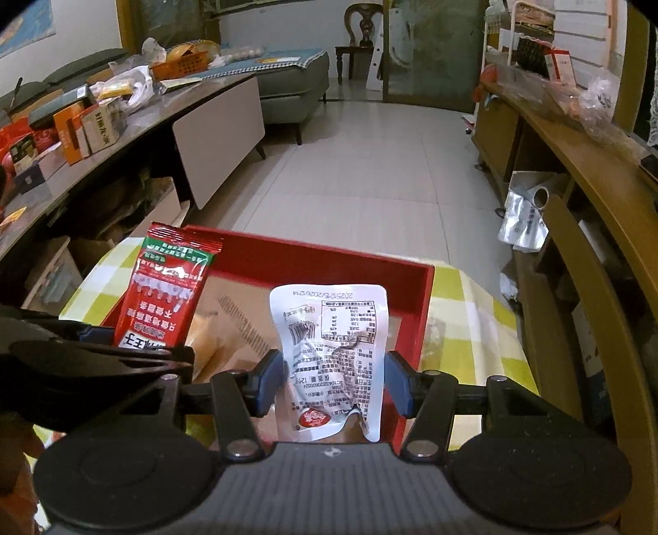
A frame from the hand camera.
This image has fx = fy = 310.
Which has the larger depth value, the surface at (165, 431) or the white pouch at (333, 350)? white pouch at (333, 350)
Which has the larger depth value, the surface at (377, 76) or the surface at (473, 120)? surface at (377, 76)
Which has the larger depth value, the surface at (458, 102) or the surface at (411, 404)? surface at (458, 102)
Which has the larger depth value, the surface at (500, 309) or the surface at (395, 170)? surface at (395, 170)
